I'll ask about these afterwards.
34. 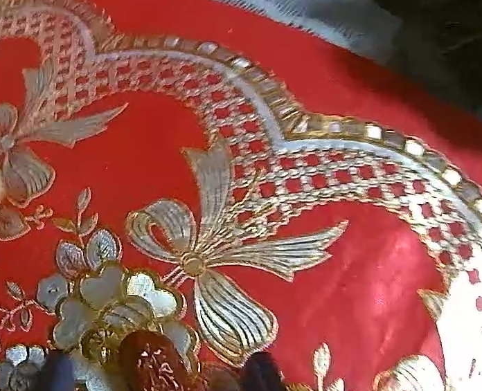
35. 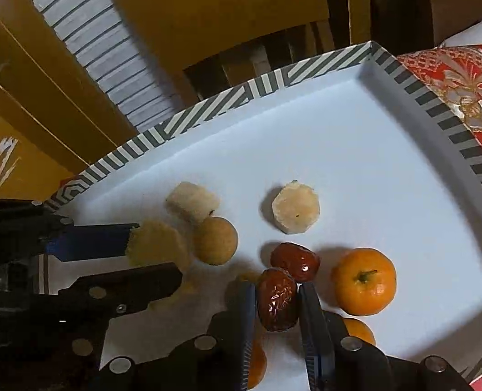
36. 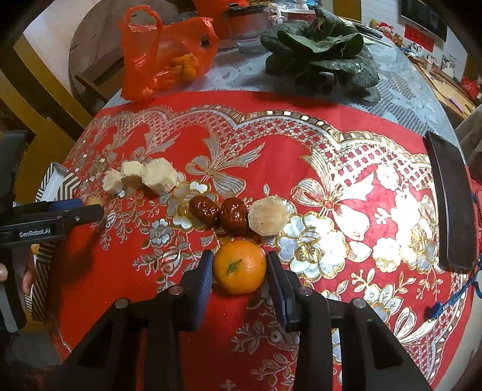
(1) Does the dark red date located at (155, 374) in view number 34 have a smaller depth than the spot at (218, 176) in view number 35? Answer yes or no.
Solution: yes
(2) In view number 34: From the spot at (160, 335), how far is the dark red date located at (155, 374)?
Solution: 1.3 cm
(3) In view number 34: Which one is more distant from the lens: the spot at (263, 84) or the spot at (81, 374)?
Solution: the spot at (263, 84)
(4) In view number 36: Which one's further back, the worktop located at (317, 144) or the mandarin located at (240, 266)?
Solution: the worktop
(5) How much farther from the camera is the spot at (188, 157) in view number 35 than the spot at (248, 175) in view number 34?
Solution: 5.5 cm
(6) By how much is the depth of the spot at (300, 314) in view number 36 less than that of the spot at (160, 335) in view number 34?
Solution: 5.6 cm
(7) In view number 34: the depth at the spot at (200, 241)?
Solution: 15.1 cm
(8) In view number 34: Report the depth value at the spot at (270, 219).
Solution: 15.5 cm
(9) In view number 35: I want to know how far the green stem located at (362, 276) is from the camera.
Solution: 11.4 cm
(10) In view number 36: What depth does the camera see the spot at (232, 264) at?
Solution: 10.2 cm
